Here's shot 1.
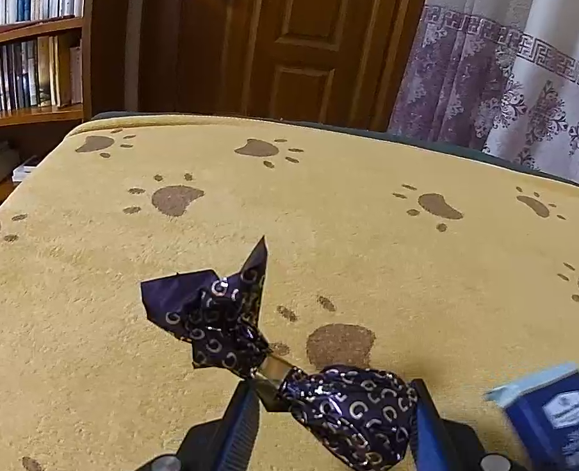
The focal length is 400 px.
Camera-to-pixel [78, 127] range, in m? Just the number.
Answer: 0.390
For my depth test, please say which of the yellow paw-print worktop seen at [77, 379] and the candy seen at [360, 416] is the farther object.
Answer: yellow paw-print worktop
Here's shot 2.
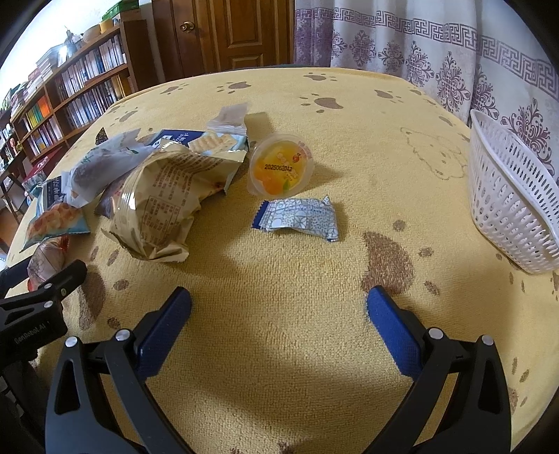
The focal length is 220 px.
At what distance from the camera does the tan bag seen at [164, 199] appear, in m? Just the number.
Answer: 0.108
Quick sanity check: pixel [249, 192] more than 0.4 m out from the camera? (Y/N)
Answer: N
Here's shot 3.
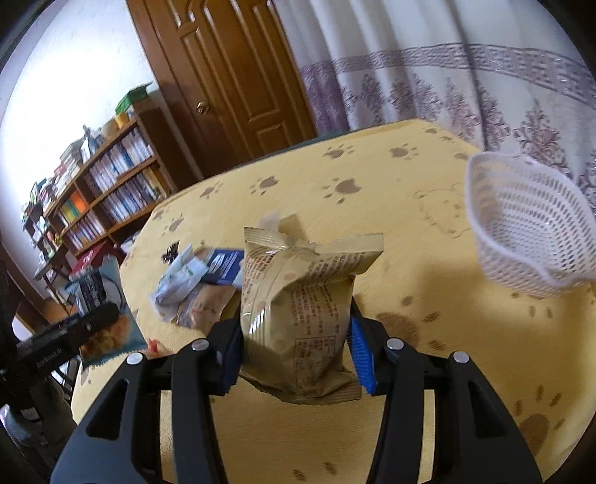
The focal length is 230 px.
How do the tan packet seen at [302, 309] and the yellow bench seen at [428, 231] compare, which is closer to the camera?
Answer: tan packet
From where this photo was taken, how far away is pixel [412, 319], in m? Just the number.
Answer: 0.170
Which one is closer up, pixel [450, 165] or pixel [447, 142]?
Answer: pixel [450, 165]
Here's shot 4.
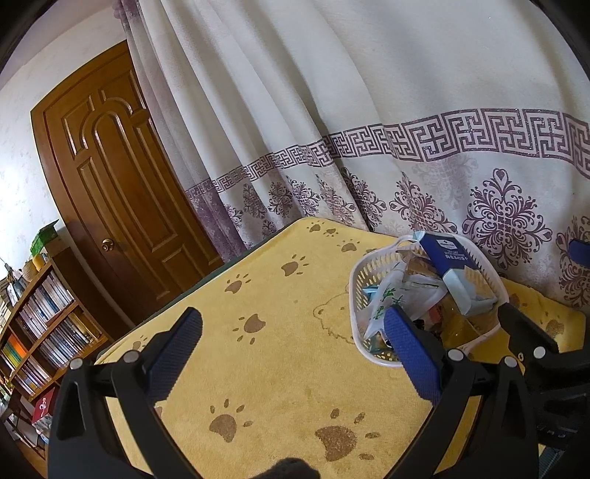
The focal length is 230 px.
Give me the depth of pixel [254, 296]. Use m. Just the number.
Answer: 0.425
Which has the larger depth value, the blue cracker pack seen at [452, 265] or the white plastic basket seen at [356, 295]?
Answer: white plastic basket
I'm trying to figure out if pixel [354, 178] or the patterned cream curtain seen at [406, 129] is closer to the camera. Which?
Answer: patterned cream curtain seen at [406, 129]
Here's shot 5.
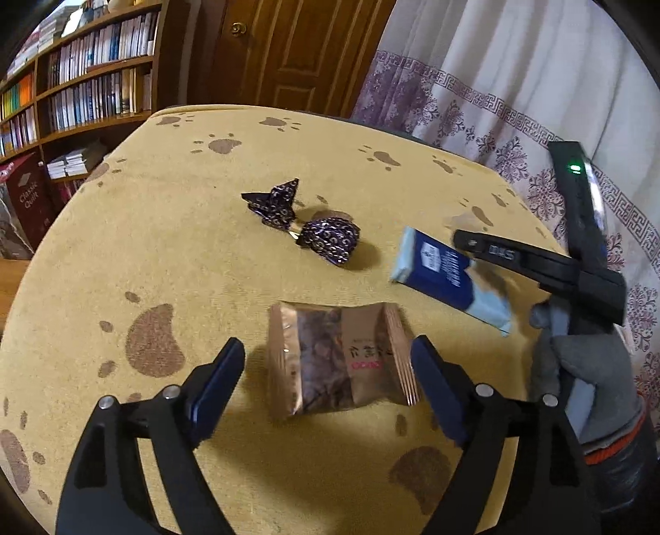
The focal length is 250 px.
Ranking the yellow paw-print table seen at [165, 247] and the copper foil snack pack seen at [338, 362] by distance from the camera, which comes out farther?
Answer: yellow paw-print table
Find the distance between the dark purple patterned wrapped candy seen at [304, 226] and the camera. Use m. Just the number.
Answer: 0.173
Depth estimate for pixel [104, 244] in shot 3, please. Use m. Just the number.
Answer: 1.283
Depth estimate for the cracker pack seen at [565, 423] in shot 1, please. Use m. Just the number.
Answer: 0.131
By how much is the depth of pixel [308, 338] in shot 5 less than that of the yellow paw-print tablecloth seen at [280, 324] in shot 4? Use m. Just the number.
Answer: 0.213
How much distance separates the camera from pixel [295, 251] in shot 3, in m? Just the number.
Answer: 0.105
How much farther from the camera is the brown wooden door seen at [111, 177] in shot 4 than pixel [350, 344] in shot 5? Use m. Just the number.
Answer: 0.783
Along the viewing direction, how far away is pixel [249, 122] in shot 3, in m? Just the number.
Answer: 1.152
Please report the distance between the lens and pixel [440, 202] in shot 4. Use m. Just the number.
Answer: 0.234
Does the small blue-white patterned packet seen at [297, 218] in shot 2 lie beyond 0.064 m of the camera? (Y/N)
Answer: Y
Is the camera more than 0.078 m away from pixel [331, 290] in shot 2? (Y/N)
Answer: Y
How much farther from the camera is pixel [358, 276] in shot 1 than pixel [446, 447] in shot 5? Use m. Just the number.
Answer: 0.131
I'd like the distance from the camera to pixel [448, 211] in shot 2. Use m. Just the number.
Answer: 0.141
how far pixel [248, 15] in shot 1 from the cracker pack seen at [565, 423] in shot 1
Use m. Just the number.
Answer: 1.188
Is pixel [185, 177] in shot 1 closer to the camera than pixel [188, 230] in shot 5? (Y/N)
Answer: N
